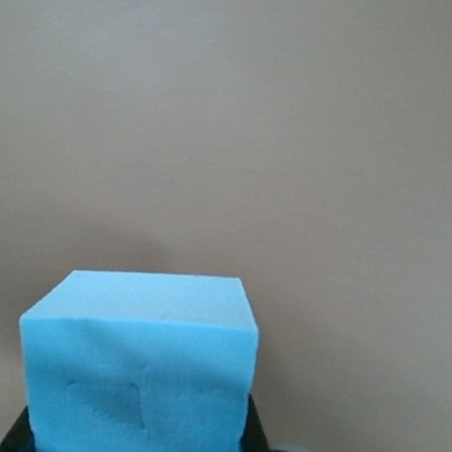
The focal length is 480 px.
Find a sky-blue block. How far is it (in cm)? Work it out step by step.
Pixel: (140, 358)
Edge pixels: (27, 397), (247, 408)
Apparent size = sqrt((247 - 27)^2 + (408 - 397)^2) = 220 px
Actual size: about 5.7 cm
Depth = focal length * actual size / apparent size = 480 * 5.7 / 220 = 12.4 cm
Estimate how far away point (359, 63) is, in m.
0.206
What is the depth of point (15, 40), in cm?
20.5
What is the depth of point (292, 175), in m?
0.211
